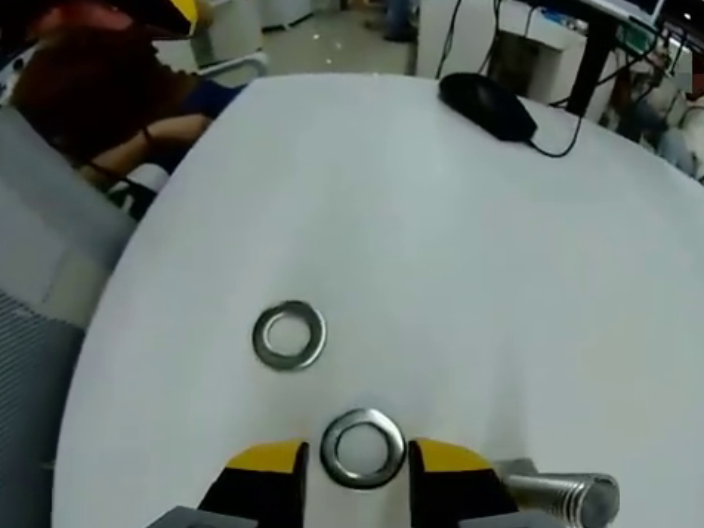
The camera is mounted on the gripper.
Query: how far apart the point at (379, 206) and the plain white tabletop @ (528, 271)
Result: 9.8 centimeters
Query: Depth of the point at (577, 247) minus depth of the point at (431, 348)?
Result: 3.4 centimeters
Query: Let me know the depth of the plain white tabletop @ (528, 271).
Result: 16.3 centimeters
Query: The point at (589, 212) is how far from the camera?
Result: 19.4 centimeters
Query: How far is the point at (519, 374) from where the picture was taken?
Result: 12.9 centimeters
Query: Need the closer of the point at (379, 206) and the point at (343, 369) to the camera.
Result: the point at (343, 369)
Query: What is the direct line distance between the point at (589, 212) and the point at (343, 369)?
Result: 22.0 centimeters
